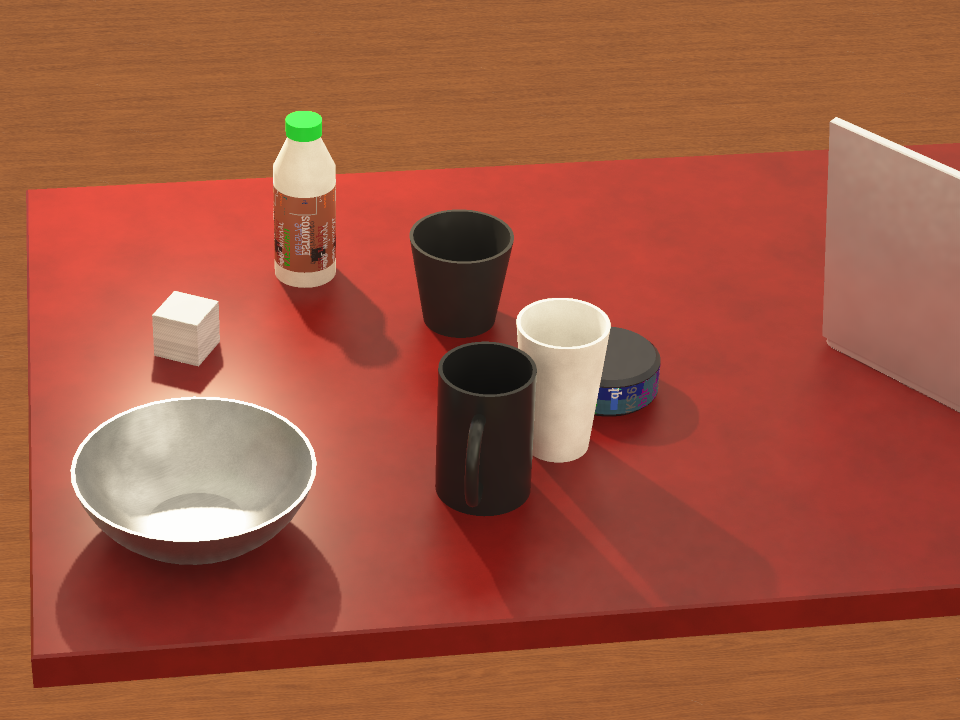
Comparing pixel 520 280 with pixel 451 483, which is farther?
pixel 520 280

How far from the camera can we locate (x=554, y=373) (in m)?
1.861

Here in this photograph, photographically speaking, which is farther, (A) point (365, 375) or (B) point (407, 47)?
(B) point (407, 47)

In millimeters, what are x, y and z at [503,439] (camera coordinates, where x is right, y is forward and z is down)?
(17, 1821, 58)

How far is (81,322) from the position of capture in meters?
2.058

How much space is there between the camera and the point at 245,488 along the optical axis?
1.863 meters

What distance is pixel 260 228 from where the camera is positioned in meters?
2.192

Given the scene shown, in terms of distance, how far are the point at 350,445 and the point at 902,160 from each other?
0.474 m

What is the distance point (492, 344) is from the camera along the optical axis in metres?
1.854

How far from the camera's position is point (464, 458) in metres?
1.832

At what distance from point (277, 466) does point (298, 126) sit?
0.328 metres

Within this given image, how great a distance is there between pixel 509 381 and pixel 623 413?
136mm

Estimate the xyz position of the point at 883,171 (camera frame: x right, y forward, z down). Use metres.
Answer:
(0.309, 1.911, -0.144)

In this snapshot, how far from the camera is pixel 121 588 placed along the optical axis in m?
1.774

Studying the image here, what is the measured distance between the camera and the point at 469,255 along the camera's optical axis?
208.5 cm

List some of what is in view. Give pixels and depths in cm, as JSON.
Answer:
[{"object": "cube", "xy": [186, 328], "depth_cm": 199.3}]

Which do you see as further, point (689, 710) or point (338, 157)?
point (338, 157)

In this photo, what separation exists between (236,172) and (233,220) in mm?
1656
